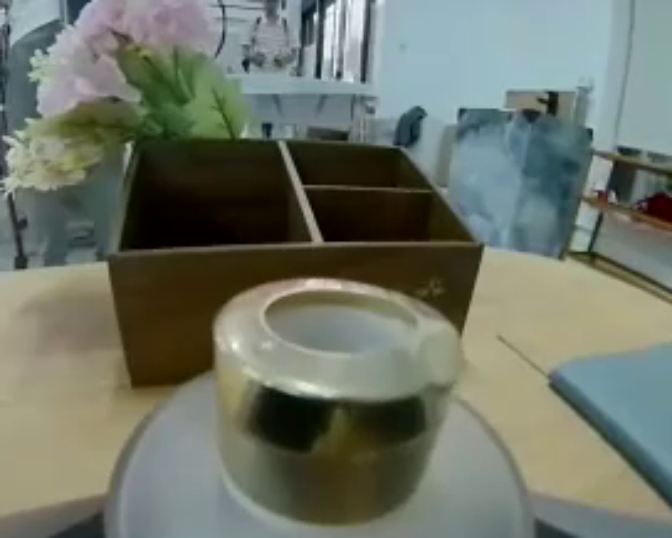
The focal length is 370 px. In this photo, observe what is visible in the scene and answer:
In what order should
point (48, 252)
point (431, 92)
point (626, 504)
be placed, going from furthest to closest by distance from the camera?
point (431, 92), point (48, 252), point (626, 504)

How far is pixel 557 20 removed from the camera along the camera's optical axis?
1.67 m

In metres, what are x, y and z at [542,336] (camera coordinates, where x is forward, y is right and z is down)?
(0.247, 0.147, 0.046)

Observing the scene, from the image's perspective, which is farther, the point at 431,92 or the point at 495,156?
the point at 431,92

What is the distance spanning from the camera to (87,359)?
0.560ft

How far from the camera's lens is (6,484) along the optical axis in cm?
9.4

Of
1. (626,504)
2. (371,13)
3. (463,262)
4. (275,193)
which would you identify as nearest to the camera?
(626,504)

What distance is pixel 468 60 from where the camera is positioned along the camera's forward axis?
2.33 m

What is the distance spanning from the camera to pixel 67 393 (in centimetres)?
14.5

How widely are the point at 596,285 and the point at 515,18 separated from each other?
7.515 feet

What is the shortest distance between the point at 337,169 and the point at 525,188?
1.54 m

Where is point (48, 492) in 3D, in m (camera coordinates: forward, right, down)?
(0.096, -0.102, 0.079)

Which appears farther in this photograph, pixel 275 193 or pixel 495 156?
pixel 495 156

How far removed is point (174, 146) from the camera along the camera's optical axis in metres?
0.21

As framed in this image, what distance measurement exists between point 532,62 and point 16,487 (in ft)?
8.19

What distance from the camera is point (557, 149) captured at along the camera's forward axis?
1.53 m

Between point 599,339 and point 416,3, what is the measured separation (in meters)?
3.34

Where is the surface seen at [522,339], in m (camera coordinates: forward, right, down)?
(0.242, 0.129, 0.047)

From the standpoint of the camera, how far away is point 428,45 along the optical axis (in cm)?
266.8

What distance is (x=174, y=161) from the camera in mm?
212

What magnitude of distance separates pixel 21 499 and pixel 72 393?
2.43 inches

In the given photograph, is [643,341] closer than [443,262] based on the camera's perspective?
No

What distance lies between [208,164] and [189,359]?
0.12 m
